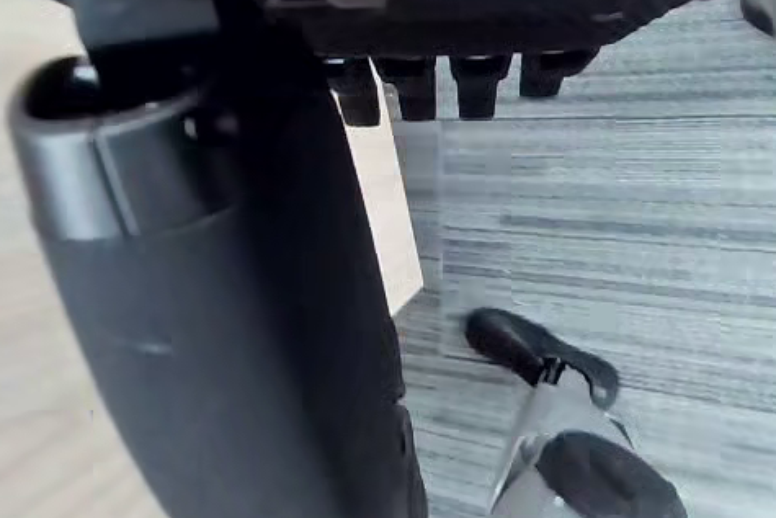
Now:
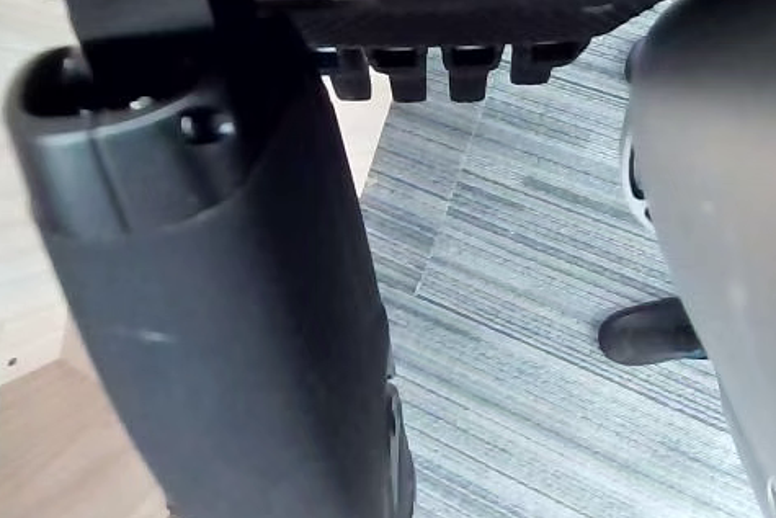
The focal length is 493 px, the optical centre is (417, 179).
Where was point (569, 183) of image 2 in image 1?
[546, 212]
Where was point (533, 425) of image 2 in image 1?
hidden
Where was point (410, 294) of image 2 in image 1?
[436, 357]
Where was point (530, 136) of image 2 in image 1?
[495, 180]
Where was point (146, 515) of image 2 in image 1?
out of view
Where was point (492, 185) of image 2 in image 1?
[477, 234]
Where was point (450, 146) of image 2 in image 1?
[428, 210]
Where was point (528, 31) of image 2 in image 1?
on the gripper
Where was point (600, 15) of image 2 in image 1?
on the gripper
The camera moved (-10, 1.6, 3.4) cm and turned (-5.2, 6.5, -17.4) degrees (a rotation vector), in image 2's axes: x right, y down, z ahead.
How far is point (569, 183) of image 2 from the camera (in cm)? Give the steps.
In image 1: (546, 212)
Lens distortion: small
Without the rotation = (546, 212) rotated by (5.2, -6.5, 17.4) degrees = (479, 195)
Parallax in x = 479 - 569 = -90 px
Pixels from centre = 479 - 417 = 62 px
Depth = (focal length * move right - pixels from centre * move ahead) / parallax = (493 * (-10) - 62 * 3.4) / (-90) = (-4930 - 210.8) / (-90) = -5140.8 / (-90) = 57.1 cm
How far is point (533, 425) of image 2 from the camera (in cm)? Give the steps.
In image 1: hidden, so can't triangulate
Estimated depth: about 62.2 cm
